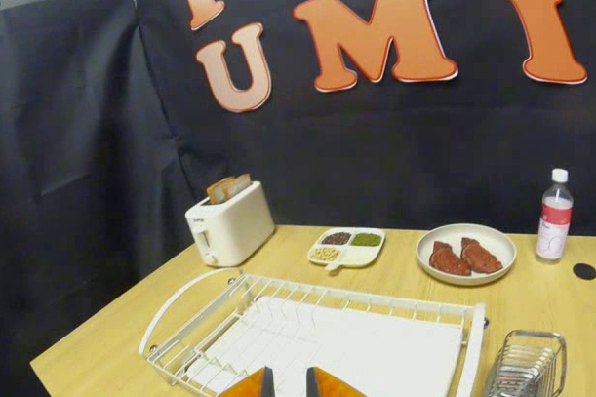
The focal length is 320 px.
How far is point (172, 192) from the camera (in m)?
1.12
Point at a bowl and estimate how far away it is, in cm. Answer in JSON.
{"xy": [464, 254], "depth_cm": 54.5}
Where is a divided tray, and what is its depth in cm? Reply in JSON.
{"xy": [345, 247], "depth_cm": 68.2}
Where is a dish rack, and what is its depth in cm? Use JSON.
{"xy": [317, 335], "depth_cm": 45.7}
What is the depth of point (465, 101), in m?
0.54
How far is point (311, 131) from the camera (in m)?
0.80
